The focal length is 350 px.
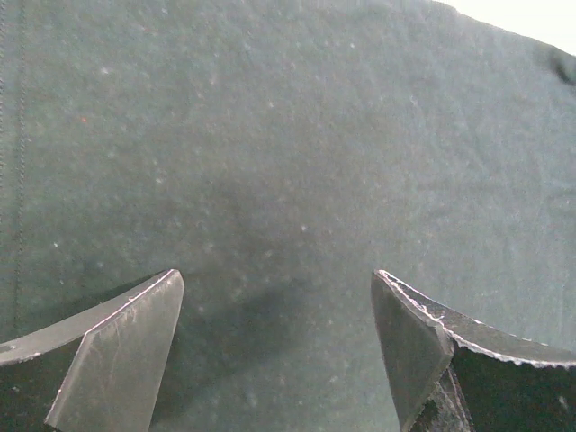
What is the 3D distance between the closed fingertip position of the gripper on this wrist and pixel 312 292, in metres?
0.041

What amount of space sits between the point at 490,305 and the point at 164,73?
250mm

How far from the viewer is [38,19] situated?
0.450ft

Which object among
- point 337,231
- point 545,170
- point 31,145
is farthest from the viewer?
point 545,170

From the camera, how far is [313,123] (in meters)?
0.190

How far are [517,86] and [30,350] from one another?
34.0cm

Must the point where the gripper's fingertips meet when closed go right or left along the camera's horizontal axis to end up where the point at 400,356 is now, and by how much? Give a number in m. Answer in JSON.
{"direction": "right", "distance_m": 0.041}

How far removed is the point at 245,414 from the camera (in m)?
0.162

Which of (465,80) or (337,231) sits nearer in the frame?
(337,231)

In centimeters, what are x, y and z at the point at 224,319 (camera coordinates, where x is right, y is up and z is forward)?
(-3.2, -4.6, 16.1)

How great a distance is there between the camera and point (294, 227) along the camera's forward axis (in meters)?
0.180

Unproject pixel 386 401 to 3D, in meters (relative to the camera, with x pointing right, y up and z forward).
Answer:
(0.053, -0.104, 0.199)

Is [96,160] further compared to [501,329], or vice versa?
[501,329]

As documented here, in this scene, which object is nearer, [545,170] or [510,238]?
[510,238]

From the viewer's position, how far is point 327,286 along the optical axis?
0.612ft

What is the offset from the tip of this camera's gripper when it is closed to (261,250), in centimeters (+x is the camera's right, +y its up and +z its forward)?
(-0.8, 0.9, 2.3)

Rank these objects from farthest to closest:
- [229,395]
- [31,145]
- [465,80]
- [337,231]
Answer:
[465,80], [337,231], [229,395], [31,145]

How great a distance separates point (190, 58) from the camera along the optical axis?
0.534 feet

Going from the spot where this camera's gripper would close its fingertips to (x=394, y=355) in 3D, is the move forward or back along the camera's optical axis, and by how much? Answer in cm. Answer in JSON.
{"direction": "back", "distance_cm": 3.5}

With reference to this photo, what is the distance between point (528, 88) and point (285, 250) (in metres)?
0.258

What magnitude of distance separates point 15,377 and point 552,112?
0.380m

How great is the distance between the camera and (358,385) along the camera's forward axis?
0.191 metres

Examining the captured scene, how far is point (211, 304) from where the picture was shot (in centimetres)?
15.9

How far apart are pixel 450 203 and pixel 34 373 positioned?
0.761 feet

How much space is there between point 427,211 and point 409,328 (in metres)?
0.139

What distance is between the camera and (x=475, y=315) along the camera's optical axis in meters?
0.237

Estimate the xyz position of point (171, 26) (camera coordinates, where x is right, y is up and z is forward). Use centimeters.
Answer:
(-5.6, 8.9, 16.0)
